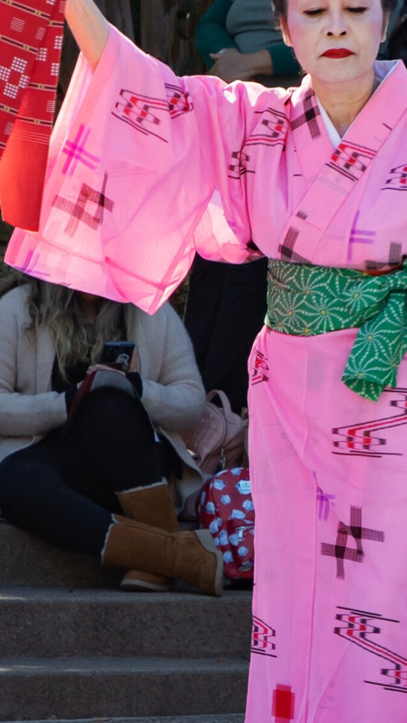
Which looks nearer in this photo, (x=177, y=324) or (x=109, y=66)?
(x=109, y=66)

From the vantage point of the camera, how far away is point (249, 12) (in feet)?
40.6

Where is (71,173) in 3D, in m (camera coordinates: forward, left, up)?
(7.00, 0.24, 0.35)

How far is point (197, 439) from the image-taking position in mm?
11438

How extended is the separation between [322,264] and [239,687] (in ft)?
11.1

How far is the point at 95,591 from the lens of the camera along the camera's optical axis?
10.7 m

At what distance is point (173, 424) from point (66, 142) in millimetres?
4186

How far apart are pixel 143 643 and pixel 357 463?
12.3 ft

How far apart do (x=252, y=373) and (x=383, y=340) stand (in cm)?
50

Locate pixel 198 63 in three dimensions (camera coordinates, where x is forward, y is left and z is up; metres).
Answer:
(15.95, 0.02, 1.26)

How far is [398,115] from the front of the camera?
6.70 metres

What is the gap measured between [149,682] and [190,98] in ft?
9.78

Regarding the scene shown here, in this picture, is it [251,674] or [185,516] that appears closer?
[251,674]

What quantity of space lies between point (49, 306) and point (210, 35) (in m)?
1.74

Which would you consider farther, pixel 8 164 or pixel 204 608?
pixel 204 608

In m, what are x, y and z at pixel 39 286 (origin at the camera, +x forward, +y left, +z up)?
(11.33, 0.49, 0.23)

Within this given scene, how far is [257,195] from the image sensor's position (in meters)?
6.76

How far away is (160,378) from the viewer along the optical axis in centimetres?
1130

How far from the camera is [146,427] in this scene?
10764 millimetres

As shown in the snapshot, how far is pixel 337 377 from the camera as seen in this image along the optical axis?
6.60 m

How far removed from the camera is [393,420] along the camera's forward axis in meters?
6.60
